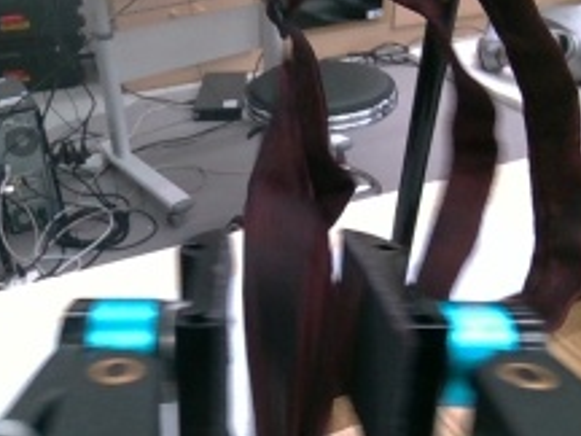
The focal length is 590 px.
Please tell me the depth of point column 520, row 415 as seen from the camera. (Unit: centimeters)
Depth: 6cm.

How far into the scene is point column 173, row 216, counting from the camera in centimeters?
That's 159cm.

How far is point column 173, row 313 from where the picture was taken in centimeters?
I'd estimate 8cm.

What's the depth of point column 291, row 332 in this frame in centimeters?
10cm.

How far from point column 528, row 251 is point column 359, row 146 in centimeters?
Straight line: 167cm.

